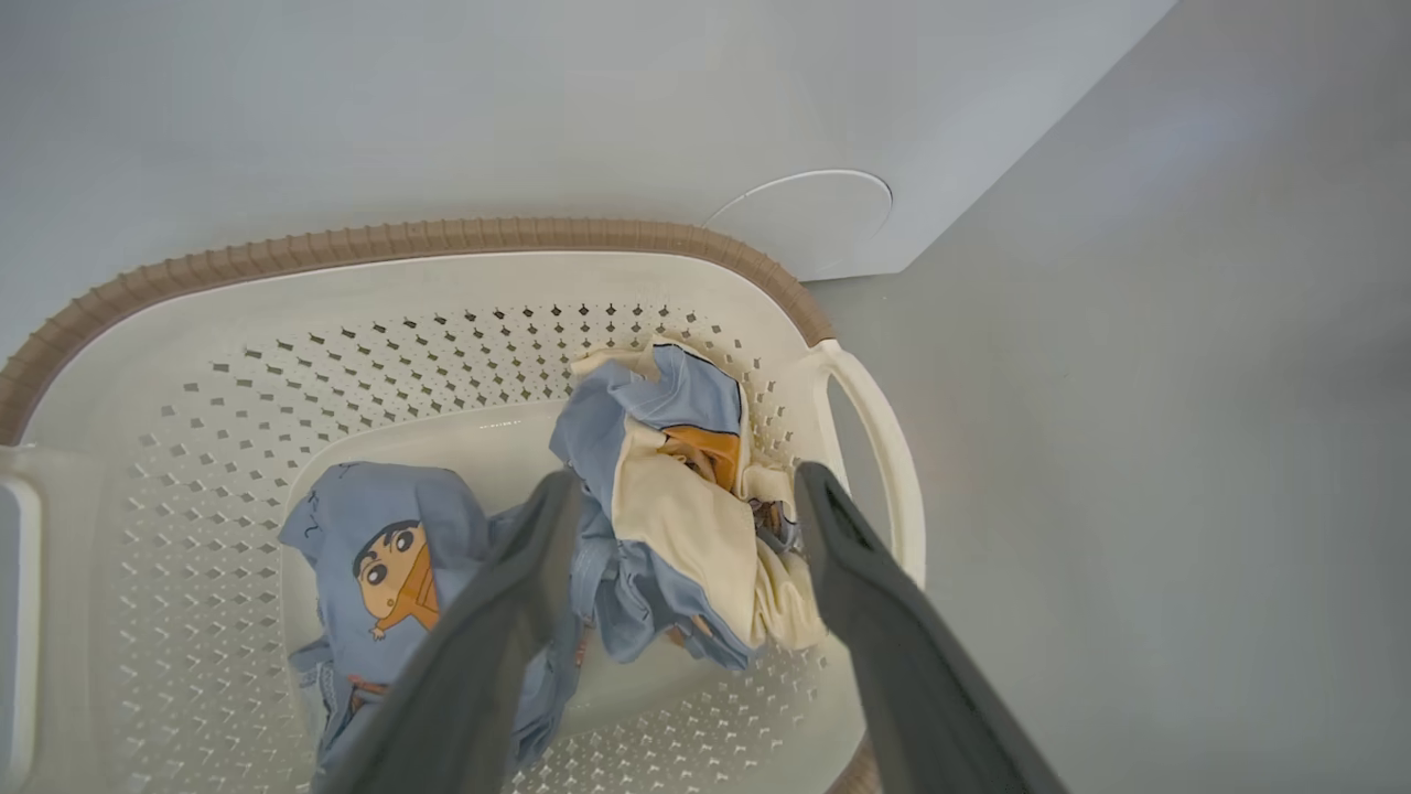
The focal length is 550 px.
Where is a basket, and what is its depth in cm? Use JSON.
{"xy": [271, 360], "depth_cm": 21.8}
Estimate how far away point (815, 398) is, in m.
0.217
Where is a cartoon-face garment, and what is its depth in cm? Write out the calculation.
Pixel: (394, 558)
Edges: (384, 528), (403, 620)
Size in pixels = √((403 − 384)² + (620 − 528)²) = 94 px
Actual size ≈ 3.8 cm
Depth = focal length × actual size ÷ size in pixels = 550 × 3.8 ÷ 94 = 22.2 cm
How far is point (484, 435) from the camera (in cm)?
29.8
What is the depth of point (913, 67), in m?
0.184
